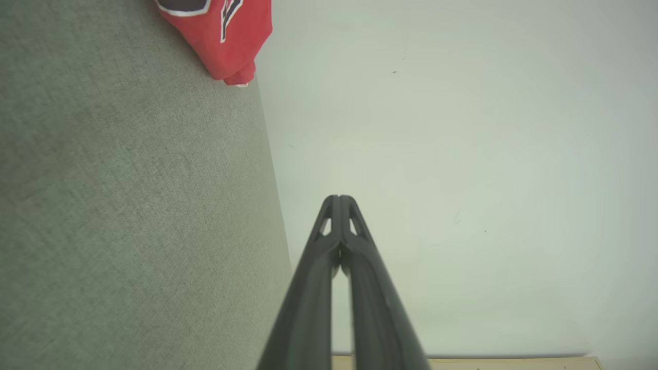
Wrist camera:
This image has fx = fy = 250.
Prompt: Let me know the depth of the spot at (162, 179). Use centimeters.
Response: 17.0 centimeters

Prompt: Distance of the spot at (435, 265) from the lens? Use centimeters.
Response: 89.5 centimeters

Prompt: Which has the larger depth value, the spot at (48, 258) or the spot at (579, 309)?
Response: the spot at (579, 309)

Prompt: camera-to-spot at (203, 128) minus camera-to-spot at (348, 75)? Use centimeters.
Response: -33.6 centimeters

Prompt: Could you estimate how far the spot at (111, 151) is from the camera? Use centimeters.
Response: 13.4 centimeters

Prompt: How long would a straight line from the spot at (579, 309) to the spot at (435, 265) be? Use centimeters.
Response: 73.3 centimeters

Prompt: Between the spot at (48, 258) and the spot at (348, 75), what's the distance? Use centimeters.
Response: 54.4 centimeters

